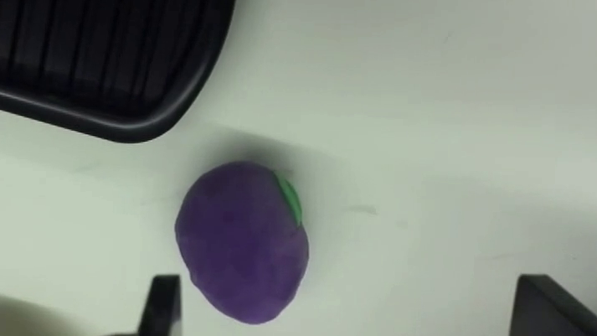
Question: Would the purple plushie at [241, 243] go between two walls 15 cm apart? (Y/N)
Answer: Y.

